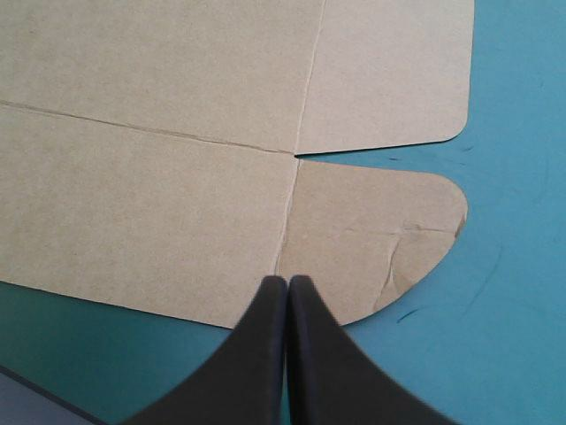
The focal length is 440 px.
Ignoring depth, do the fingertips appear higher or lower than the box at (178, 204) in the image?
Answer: Lower.
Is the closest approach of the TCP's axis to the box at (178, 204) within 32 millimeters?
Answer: No.
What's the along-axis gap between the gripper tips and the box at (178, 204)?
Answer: 117 millimeters.
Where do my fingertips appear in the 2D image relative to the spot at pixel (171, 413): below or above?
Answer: Above.
